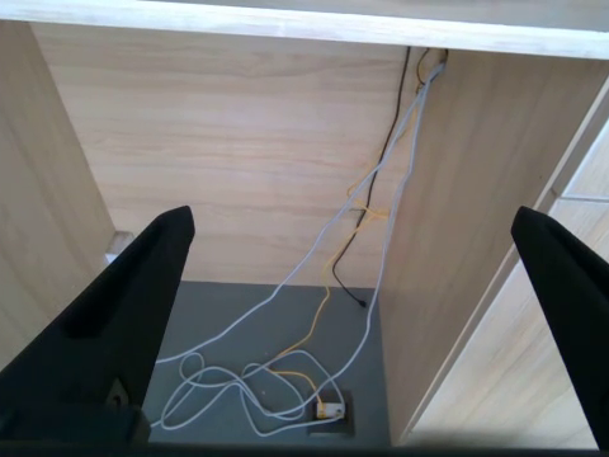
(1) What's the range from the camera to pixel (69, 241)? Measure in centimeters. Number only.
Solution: 95.7
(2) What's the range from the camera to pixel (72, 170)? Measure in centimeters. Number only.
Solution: 97.1
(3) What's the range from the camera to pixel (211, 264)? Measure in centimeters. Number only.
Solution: 125.9
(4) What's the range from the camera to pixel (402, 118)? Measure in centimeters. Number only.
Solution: 87.6
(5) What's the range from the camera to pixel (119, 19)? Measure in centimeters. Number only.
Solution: 29.3
